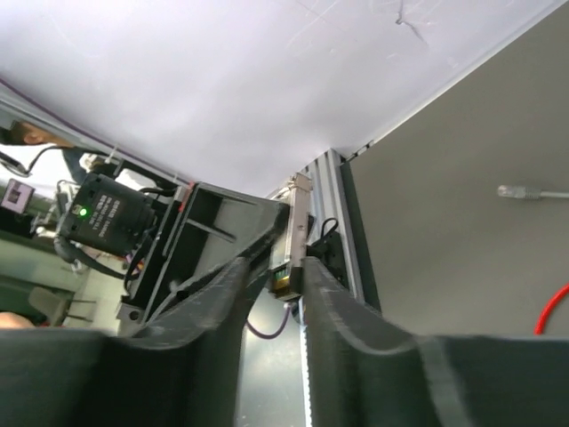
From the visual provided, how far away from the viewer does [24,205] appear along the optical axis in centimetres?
313.1

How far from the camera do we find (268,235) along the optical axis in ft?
0.501

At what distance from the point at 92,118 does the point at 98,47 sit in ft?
0.532

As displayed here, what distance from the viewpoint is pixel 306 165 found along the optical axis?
806mm

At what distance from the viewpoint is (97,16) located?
532 millimetres

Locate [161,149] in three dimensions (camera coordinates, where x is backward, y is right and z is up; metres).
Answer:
(-0.756, -0.268, 0.147)

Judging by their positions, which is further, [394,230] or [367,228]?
[367,228]

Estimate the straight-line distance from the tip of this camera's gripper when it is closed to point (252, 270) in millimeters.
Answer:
28

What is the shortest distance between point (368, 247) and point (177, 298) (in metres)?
0.436

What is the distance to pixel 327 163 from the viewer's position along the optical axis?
74.6 cm

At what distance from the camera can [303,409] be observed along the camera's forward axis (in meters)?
0.548

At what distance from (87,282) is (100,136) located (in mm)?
4564

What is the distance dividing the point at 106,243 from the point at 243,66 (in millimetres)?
454

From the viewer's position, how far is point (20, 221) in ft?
12.473

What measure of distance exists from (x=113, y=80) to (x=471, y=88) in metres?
0.605

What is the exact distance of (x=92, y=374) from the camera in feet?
0.104

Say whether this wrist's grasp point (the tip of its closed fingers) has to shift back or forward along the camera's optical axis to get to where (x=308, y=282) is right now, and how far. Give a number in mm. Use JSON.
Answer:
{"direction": "back", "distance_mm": 33}

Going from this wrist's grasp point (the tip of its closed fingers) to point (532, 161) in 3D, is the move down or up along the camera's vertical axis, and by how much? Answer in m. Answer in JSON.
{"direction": "up", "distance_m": 0.088}

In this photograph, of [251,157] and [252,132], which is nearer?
[252,132]

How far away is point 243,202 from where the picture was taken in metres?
0.185

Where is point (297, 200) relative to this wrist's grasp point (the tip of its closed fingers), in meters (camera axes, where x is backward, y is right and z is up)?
(-0.003, 0.009, 0.027)

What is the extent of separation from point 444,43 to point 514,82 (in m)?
0.154

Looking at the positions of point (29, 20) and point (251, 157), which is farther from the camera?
point (251, 157)

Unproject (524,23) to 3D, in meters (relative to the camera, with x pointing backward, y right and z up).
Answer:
(-0.552, 0.385, 0.309)

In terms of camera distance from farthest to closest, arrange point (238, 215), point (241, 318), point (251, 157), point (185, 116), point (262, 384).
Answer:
point (251, 157)
point (185, 116)
point (262, 384)
point (238, 215)
point (241, 318)

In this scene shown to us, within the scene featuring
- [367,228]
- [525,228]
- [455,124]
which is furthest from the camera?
[367,228]

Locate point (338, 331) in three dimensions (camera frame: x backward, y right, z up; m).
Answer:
(-0.075, 0.012, -0.025)
